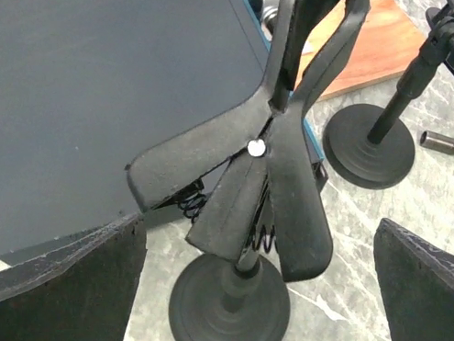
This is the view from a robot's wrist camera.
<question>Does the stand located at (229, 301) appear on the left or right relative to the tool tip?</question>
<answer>left</answer>
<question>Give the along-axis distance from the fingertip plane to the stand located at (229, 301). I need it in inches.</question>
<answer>2.1 inches</answer>
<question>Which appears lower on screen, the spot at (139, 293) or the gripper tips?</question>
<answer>the spot at (139, 293)</answer>
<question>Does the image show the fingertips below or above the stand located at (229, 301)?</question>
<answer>above</answer>
